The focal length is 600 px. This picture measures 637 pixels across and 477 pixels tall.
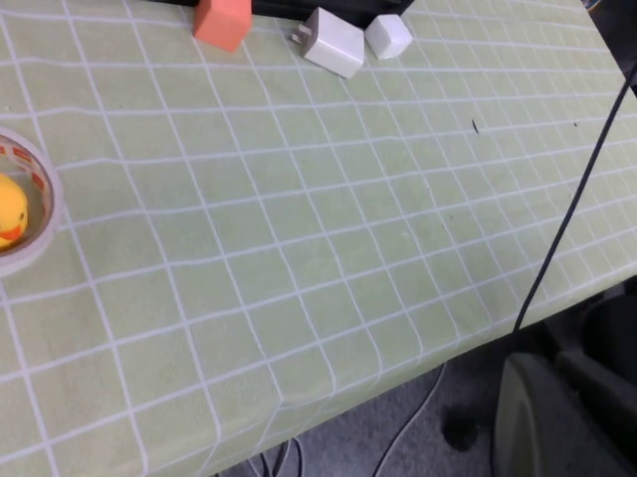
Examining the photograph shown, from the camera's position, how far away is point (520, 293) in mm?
593

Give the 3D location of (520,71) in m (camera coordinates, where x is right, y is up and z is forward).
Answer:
(0.267, 0.229, 0.788)

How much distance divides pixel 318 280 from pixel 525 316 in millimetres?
244

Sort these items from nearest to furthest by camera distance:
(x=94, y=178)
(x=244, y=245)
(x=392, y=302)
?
(x=94, y=178), (x=244, y=245), (x=392, y=302)

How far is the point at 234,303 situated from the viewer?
1.354ft

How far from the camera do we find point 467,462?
4.252 feet

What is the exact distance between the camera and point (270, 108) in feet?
1.672

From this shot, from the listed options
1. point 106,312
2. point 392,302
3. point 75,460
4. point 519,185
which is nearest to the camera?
point 75,460

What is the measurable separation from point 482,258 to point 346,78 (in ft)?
0.717

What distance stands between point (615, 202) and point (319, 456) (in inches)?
26.50

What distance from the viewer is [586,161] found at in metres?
0.785

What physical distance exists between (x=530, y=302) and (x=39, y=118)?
1.496 ft

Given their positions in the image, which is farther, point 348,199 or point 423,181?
point 423,181

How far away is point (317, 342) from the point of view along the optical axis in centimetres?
43.7

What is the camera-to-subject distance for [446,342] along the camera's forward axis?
0.512m

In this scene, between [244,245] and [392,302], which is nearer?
[244,245]

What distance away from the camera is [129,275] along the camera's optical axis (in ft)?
1.250

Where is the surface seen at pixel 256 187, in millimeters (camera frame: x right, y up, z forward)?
(-45, 46, 466)

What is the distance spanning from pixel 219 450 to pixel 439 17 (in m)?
0.574

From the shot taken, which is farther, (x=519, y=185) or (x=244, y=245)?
(x=519, y=185)

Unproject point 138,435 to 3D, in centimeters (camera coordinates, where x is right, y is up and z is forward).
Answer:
(-10.0, -10.8, 34.5)

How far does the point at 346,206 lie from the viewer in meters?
0.512

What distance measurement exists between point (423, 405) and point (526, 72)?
754mm
